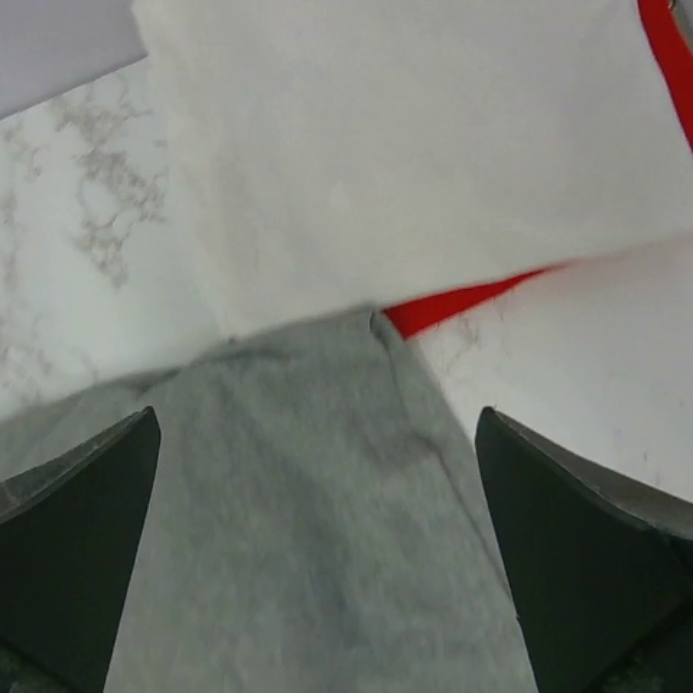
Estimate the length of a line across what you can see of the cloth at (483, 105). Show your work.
Real size: about 26.1 cm
Opposite edges: (174, 171), (655, 69)
Size in pixels = sqrt((655 - 174)^2 + (171 - 69)^2) = 492 px
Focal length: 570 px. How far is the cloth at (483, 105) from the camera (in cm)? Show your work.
Distance from the camera = focal length * real size / size in pixels = 570 * 26.1 / 492 = 30.2 cm
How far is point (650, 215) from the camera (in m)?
0.283
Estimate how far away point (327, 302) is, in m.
0.299
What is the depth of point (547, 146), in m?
0.290
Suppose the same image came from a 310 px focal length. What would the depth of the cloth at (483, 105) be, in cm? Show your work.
Distance from the camera = focal length * real size / size in pixels = 310 * 26.1 / 492 = 16.4 cm
